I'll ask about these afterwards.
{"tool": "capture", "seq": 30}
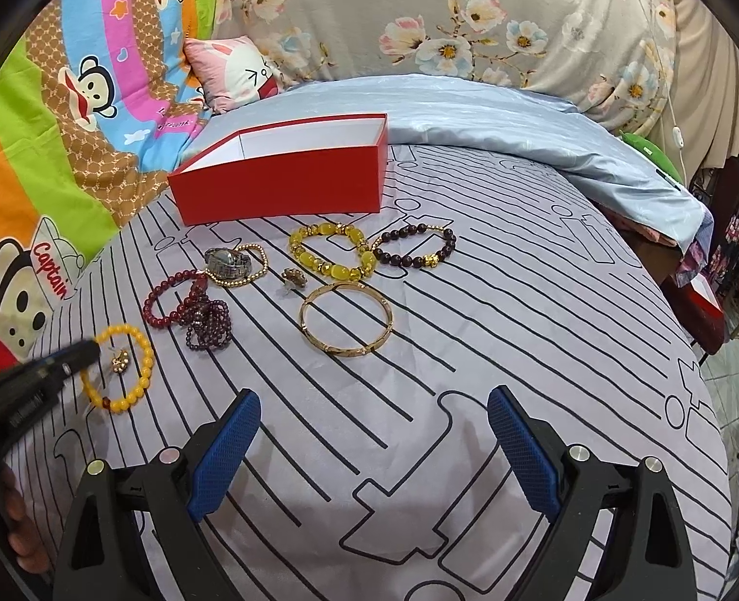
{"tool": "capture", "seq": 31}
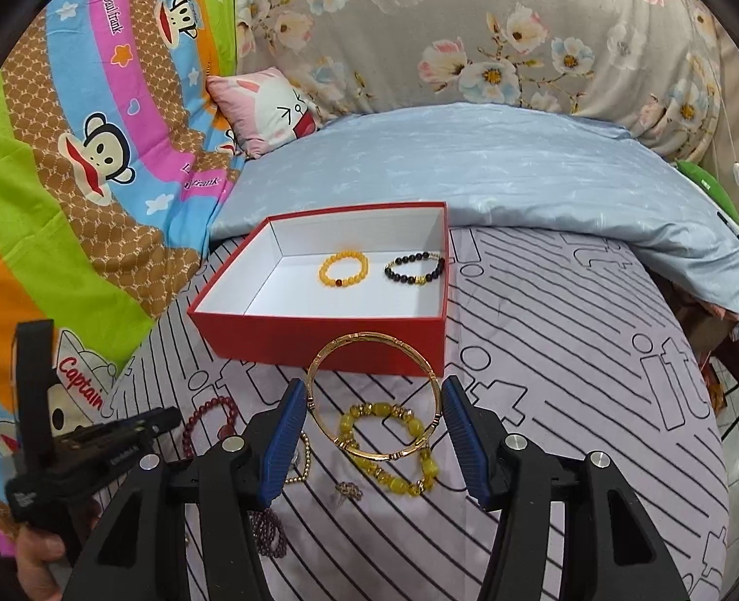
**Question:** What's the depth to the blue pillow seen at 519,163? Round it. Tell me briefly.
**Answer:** Maybe 47 centimetres.

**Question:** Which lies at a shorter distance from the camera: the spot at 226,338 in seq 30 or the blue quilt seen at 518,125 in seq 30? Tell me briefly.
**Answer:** Closer: the spot at 226,338 in seq 30

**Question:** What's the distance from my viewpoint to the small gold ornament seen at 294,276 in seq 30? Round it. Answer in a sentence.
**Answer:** The depth is 20 centimetres.

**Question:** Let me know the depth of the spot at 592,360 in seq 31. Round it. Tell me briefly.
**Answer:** Around 20 centimetres.

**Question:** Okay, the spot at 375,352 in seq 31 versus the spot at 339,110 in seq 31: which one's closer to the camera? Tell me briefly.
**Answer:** Should be the spot at 375,352 in seq 31.

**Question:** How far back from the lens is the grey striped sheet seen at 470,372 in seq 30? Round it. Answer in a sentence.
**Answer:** It's roughly 15 centimetres from the lens.

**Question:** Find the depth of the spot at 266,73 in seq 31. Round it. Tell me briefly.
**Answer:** Estimated at 81 centimetres.

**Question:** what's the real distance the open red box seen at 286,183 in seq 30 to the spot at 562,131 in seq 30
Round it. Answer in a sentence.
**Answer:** I get 66 centimetres.

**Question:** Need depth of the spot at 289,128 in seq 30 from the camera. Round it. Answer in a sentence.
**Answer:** The camera is 37 centimetres from the spot at 289,128 in seq 30.

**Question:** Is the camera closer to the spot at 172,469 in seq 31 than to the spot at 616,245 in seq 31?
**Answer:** yes

